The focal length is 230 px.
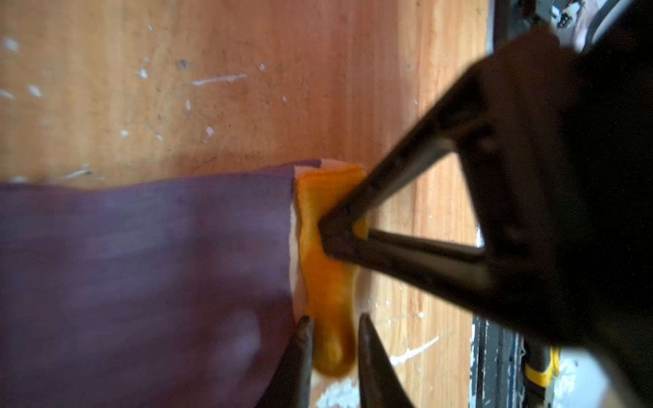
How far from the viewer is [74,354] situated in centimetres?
7.6

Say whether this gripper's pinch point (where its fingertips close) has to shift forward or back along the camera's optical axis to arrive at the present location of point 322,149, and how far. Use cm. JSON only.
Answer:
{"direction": "forward", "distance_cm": 2.0}

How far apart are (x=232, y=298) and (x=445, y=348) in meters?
0.153

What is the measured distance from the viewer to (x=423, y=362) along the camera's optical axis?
0.504 ft

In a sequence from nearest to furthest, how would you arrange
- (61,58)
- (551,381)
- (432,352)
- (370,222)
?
(61,58) → (370,222) → (432,352) → (551,381)

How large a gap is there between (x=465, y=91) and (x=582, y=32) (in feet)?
1.092

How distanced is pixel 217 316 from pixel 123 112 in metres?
0.080

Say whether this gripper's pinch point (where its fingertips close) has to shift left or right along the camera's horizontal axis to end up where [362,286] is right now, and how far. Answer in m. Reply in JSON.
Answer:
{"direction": "right", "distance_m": 0.018}

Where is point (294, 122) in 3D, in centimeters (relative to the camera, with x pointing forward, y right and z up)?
(10.7, -1.8, 3.2)

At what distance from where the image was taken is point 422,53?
0.467 feet

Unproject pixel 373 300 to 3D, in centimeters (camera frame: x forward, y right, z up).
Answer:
(13.2, 2.4, -5.6)

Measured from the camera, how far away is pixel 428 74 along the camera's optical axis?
145mm

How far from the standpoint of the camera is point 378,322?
0.134 meters

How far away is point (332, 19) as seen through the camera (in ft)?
0.373

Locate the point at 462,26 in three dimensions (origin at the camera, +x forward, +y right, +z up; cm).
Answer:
(15.8, 9.1, 11.1)

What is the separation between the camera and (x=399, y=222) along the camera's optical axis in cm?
13.9

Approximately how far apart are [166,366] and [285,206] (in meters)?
0.073

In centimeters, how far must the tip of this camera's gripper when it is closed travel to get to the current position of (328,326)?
0.8

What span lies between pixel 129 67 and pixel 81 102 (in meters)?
0.018

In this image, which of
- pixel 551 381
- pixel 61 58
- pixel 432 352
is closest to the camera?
pixel 61 58

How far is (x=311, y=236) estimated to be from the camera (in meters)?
0.103

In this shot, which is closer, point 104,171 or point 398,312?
point 104,171

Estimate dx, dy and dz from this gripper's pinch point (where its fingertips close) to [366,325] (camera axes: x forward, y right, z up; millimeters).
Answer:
(-10, 13, 7)

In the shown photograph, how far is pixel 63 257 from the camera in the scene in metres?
0.074

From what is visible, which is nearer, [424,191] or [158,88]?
[158,88]

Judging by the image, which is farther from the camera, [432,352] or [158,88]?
[432,352]
